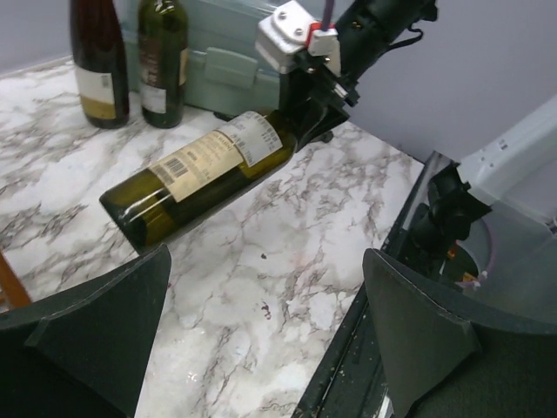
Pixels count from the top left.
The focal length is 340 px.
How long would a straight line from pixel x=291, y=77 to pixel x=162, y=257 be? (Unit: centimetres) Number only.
26.8
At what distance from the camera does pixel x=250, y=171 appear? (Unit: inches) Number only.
13.8
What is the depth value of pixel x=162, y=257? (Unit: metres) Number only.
0.140
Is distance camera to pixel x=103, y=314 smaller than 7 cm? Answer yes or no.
no
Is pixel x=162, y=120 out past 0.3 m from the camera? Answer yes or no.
yes
